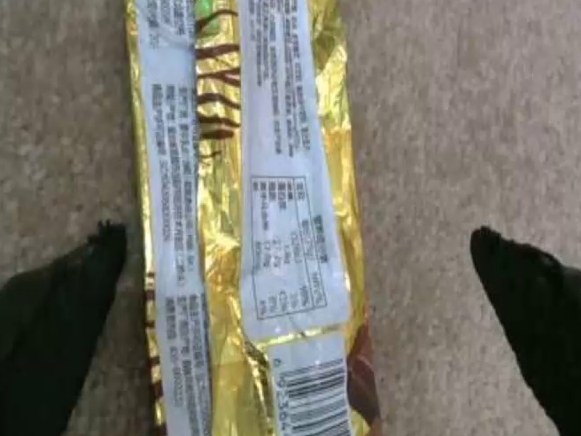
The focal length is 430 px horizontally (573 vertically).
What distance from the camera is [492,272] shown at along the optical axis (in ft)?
0.39

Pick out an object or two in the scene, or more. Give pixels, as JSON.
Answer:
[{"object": "carpet", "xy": [515, 82]}]

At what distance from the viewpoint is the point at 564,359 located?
0.305 ft

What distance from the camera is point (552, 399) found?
9.7 cm

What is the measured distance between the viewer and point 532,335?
0.334 feet

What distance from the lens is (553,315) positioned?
9.6 centimetres

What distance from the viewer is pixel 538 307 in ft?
0.33
